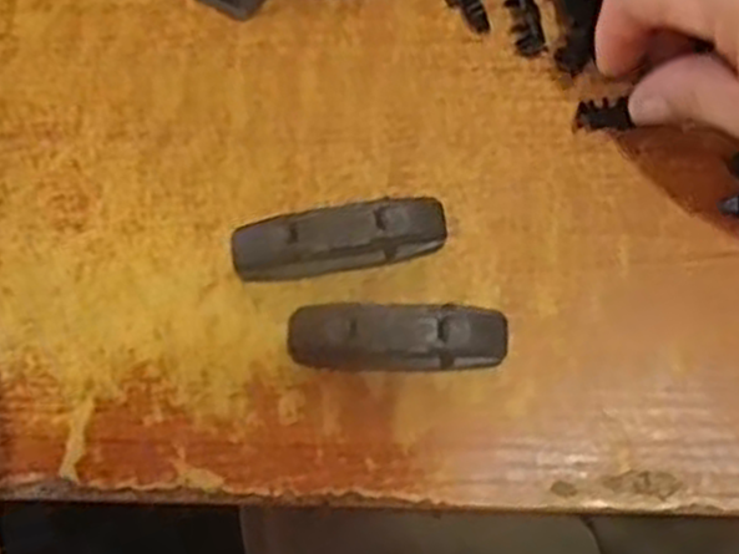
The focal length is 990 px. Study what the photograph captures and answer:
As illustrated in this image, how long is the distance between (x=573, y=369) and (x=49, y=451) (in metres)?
0.180

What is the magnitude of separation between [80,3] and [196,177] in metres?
0.083

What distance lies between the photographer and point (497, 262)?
0.349 m

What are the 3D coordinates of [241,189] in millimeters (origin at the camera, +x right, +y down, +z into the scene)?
(-45, -31, 361)

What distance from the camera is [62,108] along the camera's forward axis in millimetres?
373

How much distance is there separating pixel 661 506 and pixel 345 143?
16.8 cm

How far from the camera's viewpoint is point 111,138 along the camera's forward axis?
369 millimetres

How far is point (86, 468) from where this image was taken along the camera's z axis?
13.47 inches

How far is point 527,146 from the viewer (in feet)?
1.170

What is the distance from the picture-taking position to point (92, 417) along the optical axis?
34.6 cm

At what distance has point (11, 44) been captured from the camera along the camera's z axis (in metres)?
0.380

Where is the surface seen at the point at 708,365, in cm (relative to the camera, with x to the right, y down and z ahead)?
(11.8, 3.1, 33.5)

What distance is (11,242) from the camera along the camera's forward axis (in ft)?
1.190

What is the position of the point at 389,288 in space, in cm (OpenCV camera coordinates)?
(0.8, 0.4, 34.8)

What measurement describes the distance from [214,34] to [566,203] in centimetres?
14.5

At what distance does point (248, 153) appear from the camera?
0.364 m
